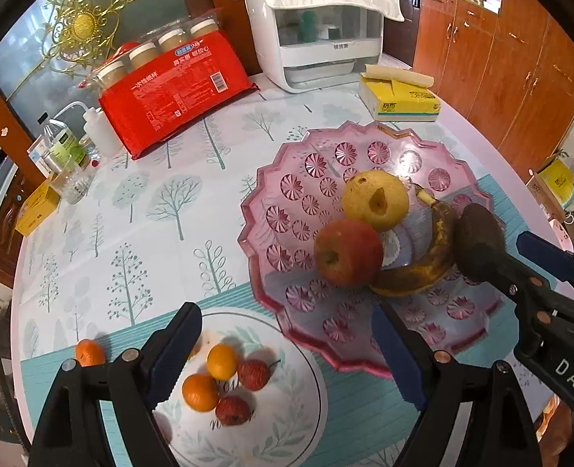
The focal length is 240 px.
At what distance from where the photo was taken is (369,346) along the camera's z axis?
0.538 feet

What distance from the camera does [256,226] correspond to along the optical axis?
0.218 meters

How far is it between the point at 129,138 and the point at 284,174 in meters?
0.328

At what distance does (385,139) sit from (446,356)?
267mm

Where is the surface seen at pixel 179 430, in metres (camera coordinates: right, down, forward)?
(-0.116, 0.212, 0.178)

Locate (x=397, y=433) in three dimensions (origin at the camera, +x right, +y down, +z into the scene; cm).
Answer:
(11.2, 19.7, 16.0)

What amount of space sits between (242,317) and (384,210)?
0.183 meters

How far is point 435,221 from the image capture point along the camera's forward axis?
0.742ft

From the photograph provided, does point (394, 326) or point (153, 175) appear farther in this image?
point (153, 175)

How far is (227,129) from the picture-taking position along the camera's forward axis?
399mm

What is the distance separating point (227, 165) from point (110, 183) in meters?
0.262

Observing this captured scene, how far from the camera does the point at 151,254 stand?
28.8 cm

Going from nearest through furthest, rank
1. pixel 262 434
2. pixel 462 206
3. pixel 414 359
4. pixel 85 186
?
pixel 414 359
pixel 262 434
pixel 462 206
pixel 85 186

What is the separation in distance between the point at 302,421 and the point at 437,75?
2240 millimetres

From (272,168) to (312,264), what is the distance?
10.7 cm

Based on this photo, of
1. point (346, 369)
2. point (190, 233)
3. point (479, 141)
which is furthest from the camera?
point (479, 141)

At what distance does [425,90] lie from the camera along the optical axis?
0.338 meters

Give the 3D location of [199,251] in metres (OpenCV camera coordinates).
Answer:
(-0.108, 0.022, 0.283)

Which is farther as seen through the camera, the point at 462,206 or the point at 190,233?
the point at 190,233

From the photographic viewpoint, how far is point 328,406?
0.612 feet

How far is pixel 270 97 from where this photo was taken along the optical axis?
0.440m

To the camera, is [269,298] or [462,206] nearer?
[269,298]

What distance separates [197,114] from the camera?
0.406 metres
